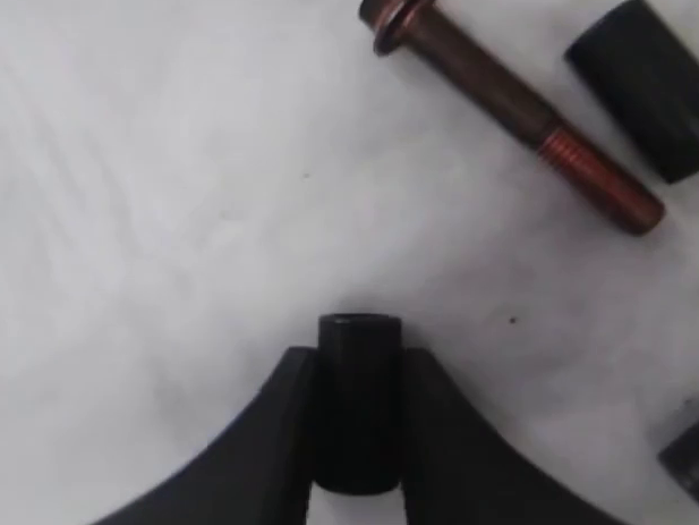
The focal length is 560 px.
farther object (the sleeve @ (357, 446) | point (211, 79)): point (211, 79)
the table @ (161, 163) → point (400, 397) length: 76mm
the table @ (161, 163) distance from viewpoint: 130mm
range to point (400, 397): 110mm
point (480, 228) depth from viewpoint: 118mm
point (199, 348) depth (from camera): 130mm
